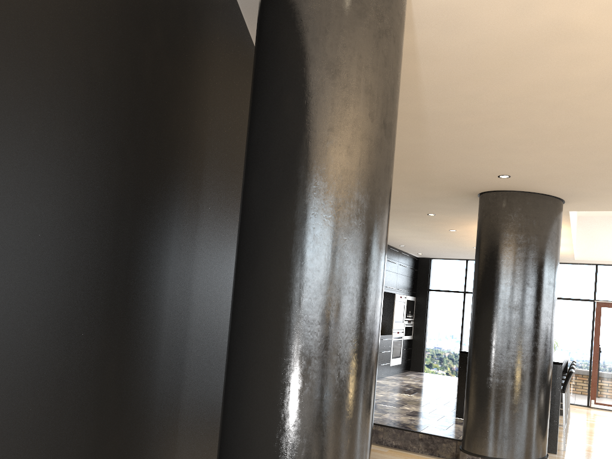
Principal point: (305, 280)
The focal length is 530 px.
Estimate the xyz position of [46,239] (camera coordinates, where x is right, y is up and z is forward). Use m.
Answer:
(-0.49, 0.08, 1.01)

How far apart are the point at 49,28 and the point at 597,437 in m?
8.24

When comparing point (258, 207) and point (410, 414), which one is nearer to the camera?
point (258, 207)

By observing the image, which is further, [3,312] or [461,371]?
[461,371]

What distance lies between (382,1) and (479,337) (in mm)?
3862

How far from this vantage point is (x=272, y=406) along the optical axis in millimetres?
1675

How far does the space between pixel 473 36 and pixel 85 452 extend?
7.28ft

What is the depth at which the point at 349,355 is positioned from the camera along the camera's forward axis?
1715 mm

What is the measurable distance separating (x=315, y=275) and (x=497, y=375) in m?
3.81

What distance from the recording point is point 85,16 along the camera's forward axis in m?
1.07

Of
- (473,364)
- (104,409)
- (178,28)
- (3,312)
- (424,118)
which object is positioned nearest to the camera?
(3,312)

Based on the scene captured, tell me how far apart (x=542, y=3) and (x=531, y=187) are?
302cm

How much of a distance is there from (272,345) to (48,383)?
76 cm

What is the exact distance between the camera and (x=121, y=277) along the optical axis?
4.37 ft

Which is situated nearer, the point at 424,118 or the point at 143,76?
the point at 143,76

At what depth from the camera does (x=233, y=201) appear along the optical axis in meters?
2.42

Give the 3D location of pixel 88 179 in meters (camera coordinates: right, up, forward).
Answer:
(-0.47, 0.22, 1.14)

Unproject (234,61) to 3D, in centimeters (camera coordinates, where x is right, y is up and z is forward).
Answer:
(-30, 92, 224)

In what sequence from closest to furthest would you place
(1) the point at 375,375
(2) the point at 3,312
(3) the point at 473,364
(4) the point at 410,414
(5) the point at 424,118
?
(2) the point at 3,312 < (1) the point at 375,375 < (5) the point at 424,118 < (3) the point at 473,364 < (4) the point at 410,414

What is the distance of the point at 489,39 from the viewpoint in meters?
2.34

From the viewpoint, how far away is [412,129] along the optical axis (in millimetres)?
3571

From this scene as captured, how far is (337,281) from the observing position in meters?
1.70

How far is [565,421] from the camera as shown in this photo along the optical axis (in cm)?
640
